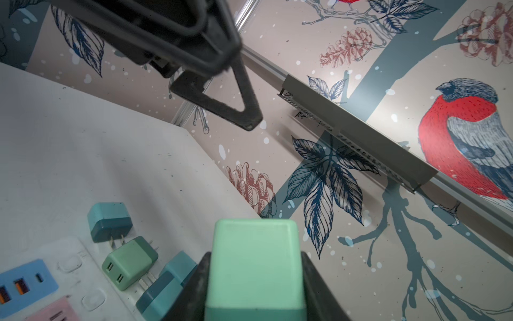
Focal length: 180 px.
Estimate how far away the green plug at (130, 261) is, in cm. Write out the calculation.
Physical span ≈ 4.4 cm
Endpoints: (118, 247), (141, 275)
Span in pixels = sqrt((141 - 118)^2 + (275 - 247)^2) = 36 px
Depth = focal length * physical span / span in pixels = 180 * 4.4 / 36 = 22.0 cm
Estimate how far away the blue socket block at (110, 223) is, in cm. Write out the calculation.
Physical span ≈ 4.8 cm
Endpoints: (106, 202), (113, 238)
Span in pixels = sqrt((113 - 106)^2 + (238 - 202)^2) = 37 px
Depth = focal length * physical span / span in pixels = 180 * 4.8 / 37 = 23.4 cm
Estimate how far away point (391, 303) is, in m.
0.479
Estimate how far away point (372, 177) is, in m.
0.538
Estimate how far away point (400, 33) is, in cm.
55.4
